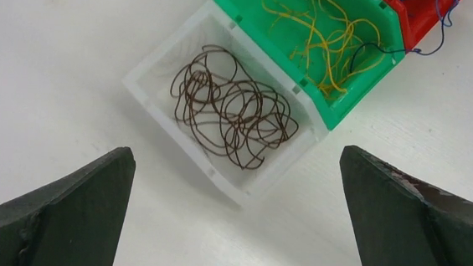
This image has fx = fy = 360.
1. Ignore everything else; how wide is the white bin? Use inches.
4.7
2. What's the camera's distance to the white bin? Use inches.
15.2
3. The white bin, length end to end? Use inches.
7.0
